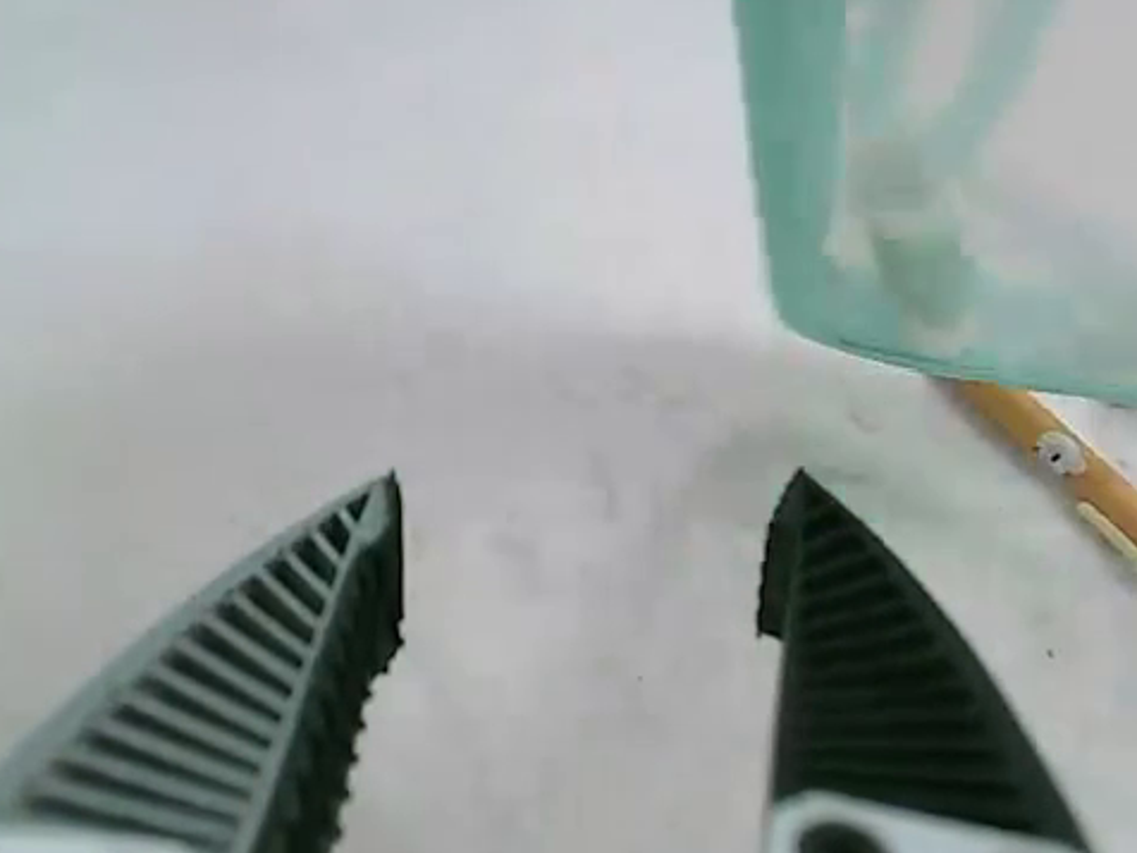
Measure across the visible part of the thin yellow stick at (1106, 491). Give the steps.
Physical span ≈ 1.4 cm
Edges: (1081, 519), (1121, 475)
Span in pixels = √((1121 − 1081)² + (519 − 475)²) = 59 px
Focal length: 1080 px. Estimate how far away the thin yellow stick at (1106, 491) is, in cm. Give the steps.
Distance = focal length × physical span / span in pixels = 1080 × 1.4 / 59 = 25.6 cm
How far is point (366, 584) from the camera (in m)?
0.12
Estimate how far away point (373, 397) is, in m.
0.29
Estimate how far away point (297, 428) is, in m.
0.29
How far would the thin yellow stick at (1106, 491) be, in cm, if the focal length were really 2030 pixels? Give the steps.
Distance = focal length × physical span / span in pixels = 2030 × 1.4 / 59 = 48.2 cm
